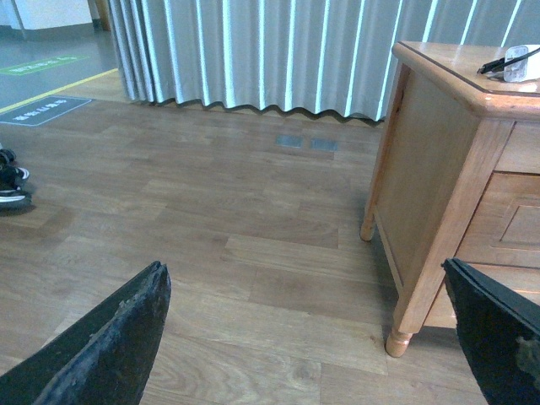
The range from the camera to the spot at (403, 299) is 604 mm.
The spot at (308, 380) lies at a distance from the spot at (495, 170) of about 484 mm.
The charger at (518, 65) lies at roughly 395 mm from the camera.
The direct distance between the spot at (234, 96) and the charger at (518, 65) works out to 1795 mm.
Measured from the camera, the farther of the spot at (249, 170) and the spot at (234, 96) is the spot at (234, 96).
